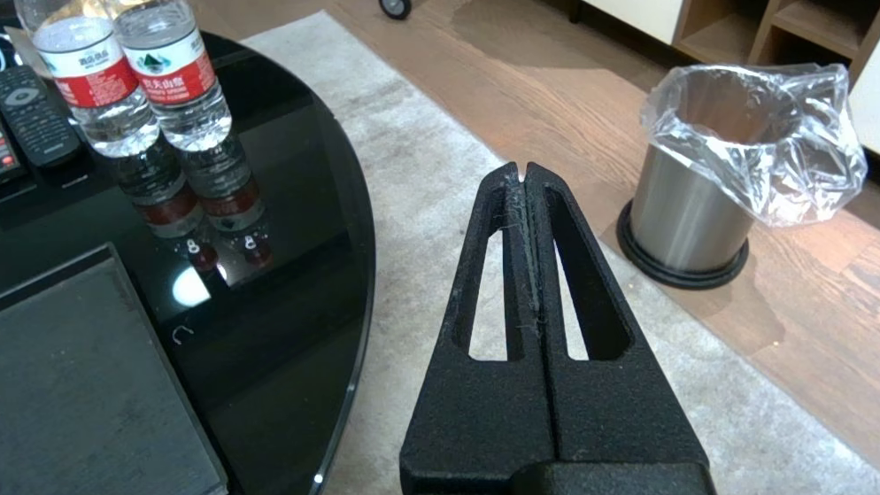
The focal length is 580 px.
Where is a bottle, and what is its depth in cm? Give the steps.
Position in the image: (65, 18)
Edges: (40, 54), (110, 17)
Span in pixels = sqrt((110 - 40)^2 + (54 - 17)^2) = 79 px
Real span ≈ 6.2 cm
Depth = focal length * real span / span in pixels = 580 * 6.2 / 79 = 45.5 cm
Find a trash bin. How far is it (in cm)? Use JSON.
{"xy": [757, 155], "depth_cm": 77.4}
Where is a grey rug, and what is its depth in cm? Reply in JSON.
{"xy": [784, 467], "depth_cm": 79.4}
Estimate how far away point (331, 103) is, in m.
1.39
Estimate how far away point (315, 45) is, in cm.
158.2
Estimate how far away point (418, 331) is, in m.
0.95
